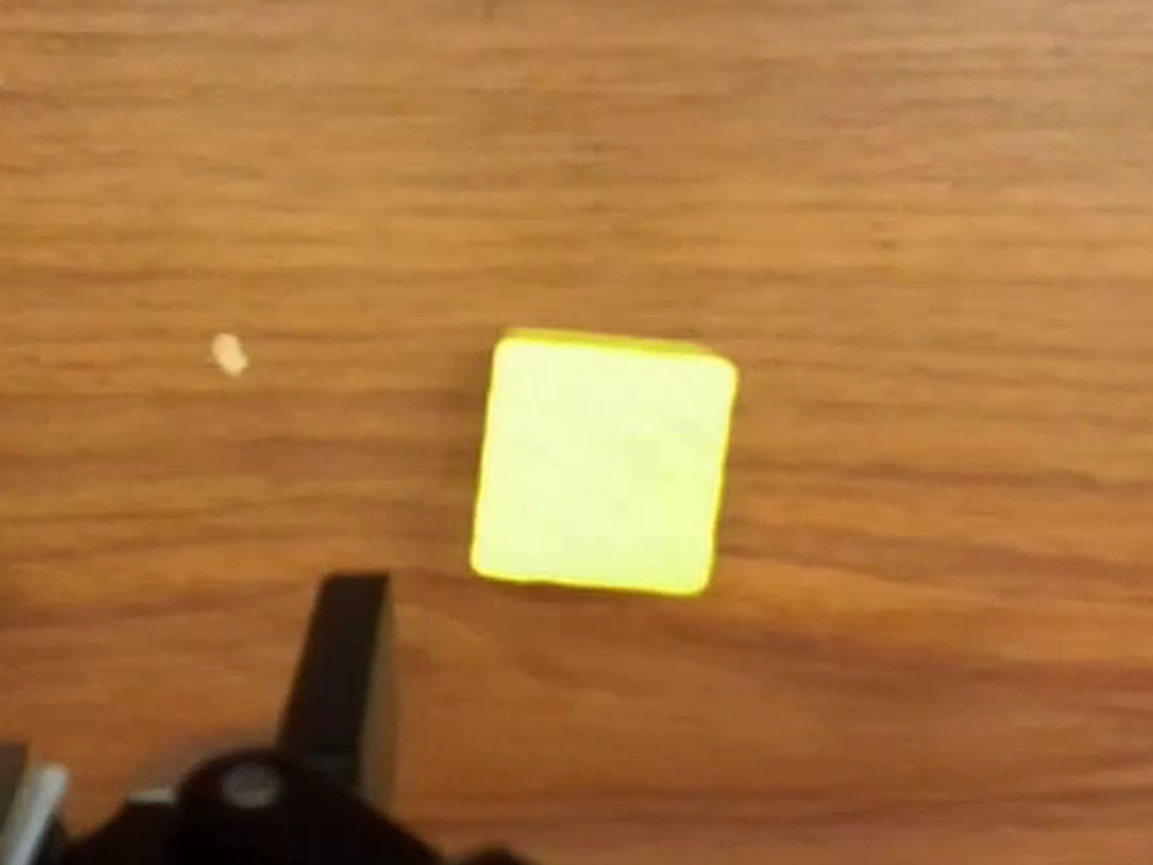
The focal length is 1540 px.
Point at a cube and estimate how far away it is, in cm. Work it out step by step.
Position in the image: (603, 467)
Edges: (480, 451), (725, 475)
Size in pixels = sqrt((725 - 480)^2 + (475 - 451)^2) = 246 px
Actual size: about 3.2 cm
Depth = focal length * actual size / size in pixels = 1540 * 3.2 / 246 = 20.0 cm
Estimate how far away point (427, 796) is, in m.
0.244
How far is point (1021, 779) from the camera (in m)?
0.243
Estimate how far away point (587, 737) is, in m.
0.242
